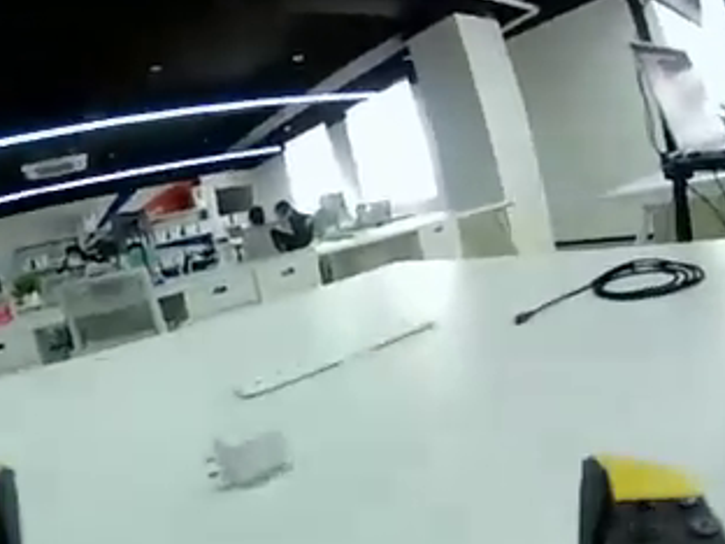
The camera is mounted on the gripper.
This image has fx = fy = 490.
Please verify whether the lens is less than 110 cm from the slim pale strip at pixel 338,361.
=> Yes
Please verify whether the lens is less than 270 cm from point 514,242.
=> No
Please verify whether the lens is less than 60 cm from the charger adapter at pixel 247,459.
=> Yes
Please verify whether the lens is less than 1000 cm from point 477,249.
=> Yes
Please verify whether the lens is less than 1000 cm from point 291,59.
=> Yes
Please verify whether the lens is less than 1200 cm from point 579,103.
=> Yes
